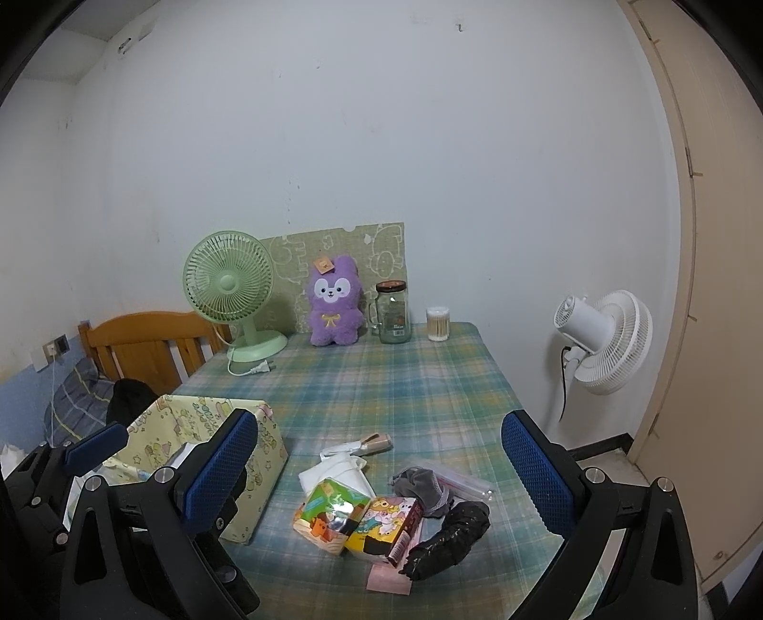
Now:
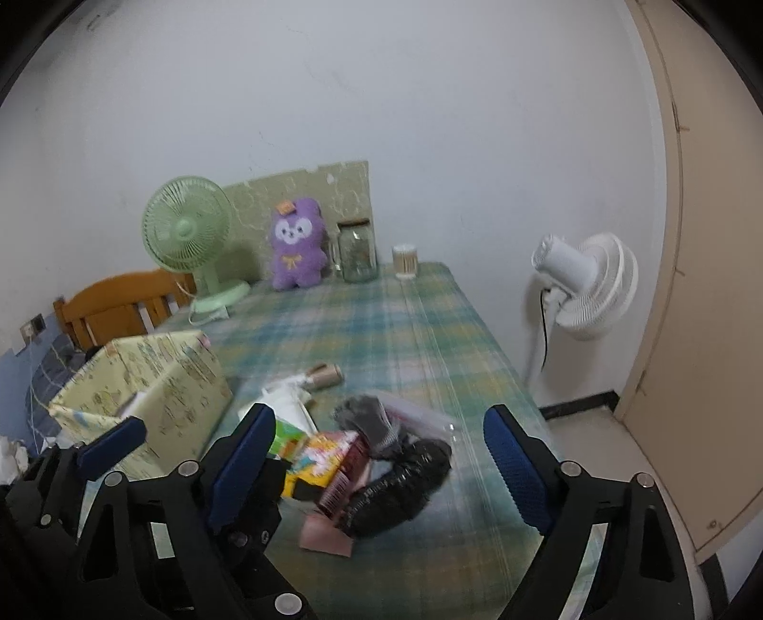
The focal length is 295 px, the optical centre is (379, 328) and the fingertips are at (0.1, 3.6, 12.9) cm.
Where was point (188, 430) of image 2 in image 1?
[255, 492]
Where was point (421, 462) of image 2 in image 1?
[469, 523]
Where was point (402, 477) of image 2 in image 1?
[455, 535]
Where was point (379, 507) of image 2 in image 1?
[436, 558]
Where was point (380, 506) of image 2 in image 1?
[437, 557]
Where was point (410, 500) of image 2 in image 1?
[459, 551]
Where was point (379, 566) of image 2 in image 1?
[431, 602]
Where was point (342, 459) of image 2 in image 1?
[404, 520]
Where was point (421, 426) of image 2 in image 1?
[464, 490]
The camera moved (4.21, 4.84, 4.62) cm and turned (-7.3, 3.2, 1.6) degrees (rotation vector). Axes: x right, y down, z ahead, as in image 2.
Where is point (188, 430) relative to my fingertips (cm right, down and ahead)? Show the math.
Same point in image 1: (255, 492)
Lens distortion: too large to triangulate
Depth ≈ 23.5 cm
Right of the camera ≈ -19.0 cm
Down from the camera ≈ 10.1 cm
Offset = (right, down, depth) − fingertips = (-19.0, 10.1, 23.5) − (0.1, 3.6, 12.9) = (-19.1, 6.5, 10.6) cm
Between the fingers? no
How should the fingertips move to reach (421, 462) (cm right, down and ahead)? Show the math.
Same point in image 1: (469, 523)
Lens distortion: too large to triangulate
Depth ≈ 18.6 cm
Right of the camera ≈ 2.9 cm
Down from the camera ≈ 9.2 cm
Offset = (right, down, depth) − fingertips = (2.9, 9.2, 18.6) − (0.1, 3.6, 12.9) = (2.8, 5.6, 5.7) cm
Between the fingers? no
